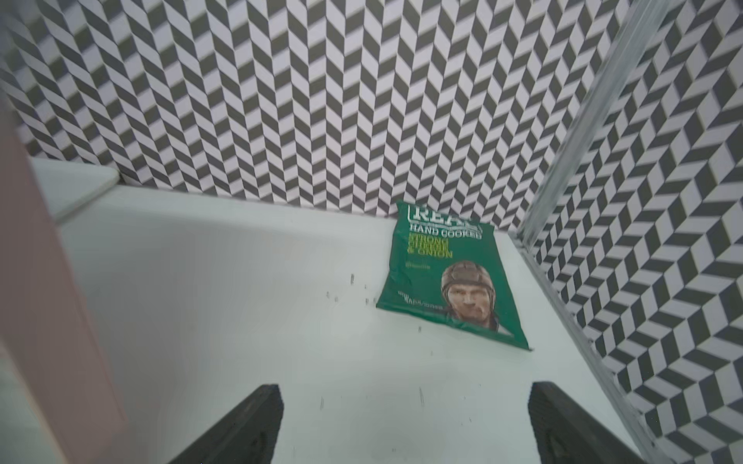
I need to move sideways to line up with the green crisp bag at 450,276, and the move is 9 cm to the right.
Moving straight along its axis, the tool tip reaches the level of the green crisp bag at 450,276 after 24 cm.
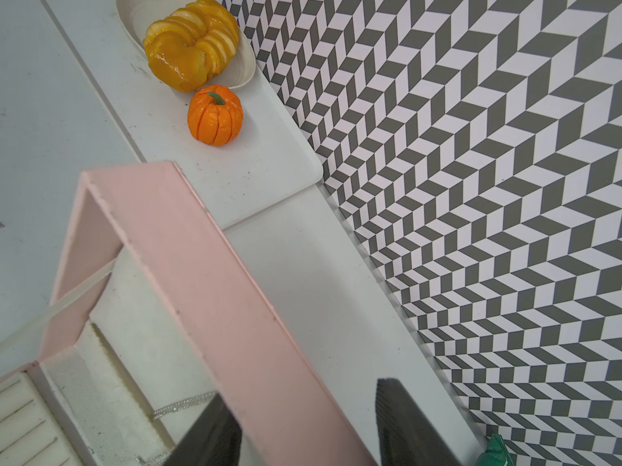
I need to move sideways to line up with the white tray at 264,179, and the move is 4 cm to the left.
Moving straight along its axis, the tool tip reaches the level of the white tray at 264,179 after 35 cm.
